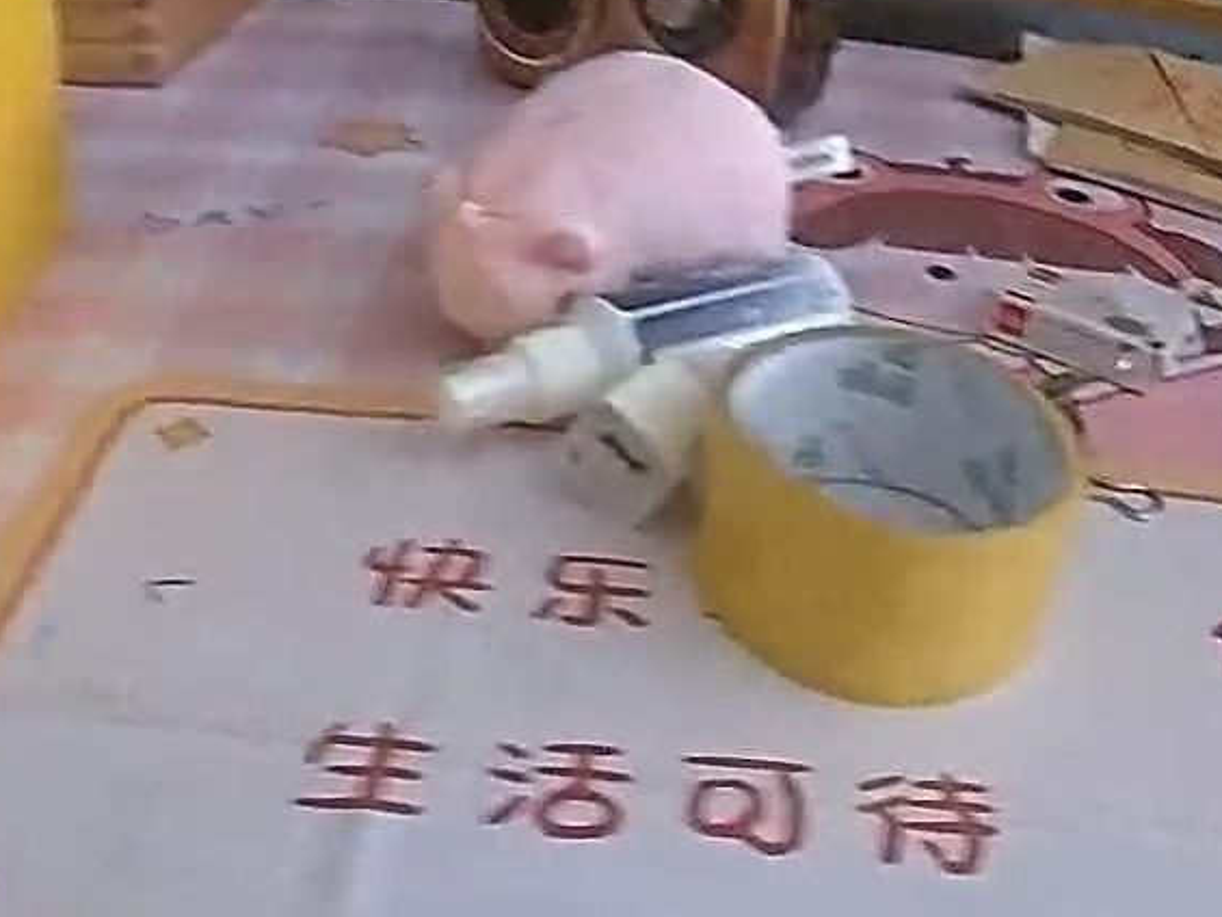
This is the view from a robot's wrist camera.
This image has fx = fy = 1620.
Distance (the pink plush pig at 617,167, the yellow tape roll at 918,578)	15.0 centimetres.
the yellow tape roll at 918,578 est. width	8.0 centimetres.
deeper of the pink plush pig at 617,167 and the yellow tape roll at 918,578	The pink plush pig.
